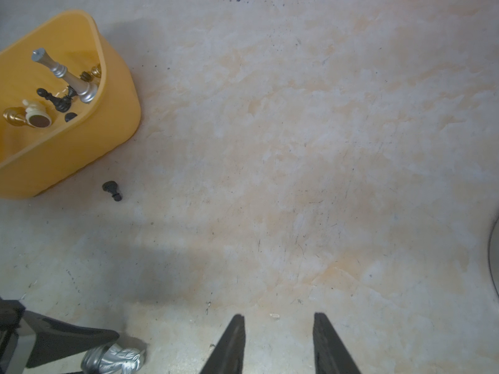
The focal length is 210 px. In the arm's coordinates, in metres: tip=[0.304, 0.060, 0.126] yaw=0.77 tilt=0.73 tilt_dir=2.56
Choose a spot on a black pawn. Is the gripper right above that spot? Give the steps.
Black pawn: pixel (109, 186)
Spot straight below the gripper: (303, 280)
Gap right in the image ≈ -0.236 m
Gap up in the image ≈ 0.096 m
Image right, in the arm's axes = (cos(yaw), sin(yaw)) = (cos(0.77), sin(0.77)) = (0.718, 0.696)
Image up, in the arm's axes = (-sin(yaw), cos(yaw)) = (-0.696, 0.718)
Move = gap right × image right + gap up × image up = -0.236 × (0.718, 0.696) + 0.096 × (-0.696, 0.718) = (-0.236, -0.095) m
Goal = tip + move = (0.304, 0.060) + (-0.236, -0.095) = (0.068, -0.035) m
Distance to move = √((-0.236)² + (-0.095)²) = 0.254 m
Lined up (within 0.02 m)? 0.254 ≥ 0.02, so no
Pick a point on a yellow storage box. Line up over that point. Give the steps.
Yellow storage box: pixel (31, 157)
Spot straight below the gripper: (303, 280)
Gap right in the image ≈ -0.296 m
Gap up in the image ≈ 0.117 m
Image right, in the arm's axes = (cos(yaw), sin(yaw)) = (cos(0.77), sin(0.77)) = (0.718, 0.696)
Image up, in the arm's axes = (-sin(yaw), cos(yaw)) = (-0.696, 0.718)
Move = gap right × image right + gap up × image up = -0.296 × (0.718, 0.696) + 0.117 × (-0.696, 0.718) = (-0.294, -0.122) m
Goal = tip + move = (0.304, 0.060) + (-0.294, -0.122) = (0.010, -0.062) m
Distance to move = √((-0.294)² + (-0.122)²) = 0.318 m
Already lined up (within 0.02 m)? 0.318 ≥ 0.02, so no
